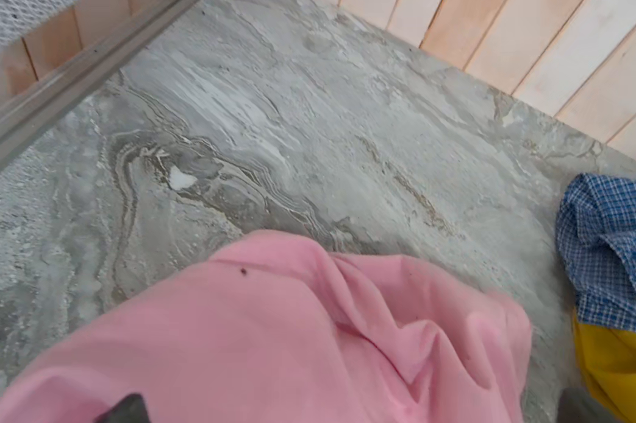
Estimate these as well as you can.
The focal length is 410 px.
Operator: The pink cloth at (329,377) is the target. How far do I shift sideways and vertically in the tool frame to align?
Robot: It's 1.0 cm to the left and 7.9 cm down in the gripper's frame.
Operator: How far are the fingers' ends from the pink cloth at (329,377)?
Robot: Close to 10.9 cm.
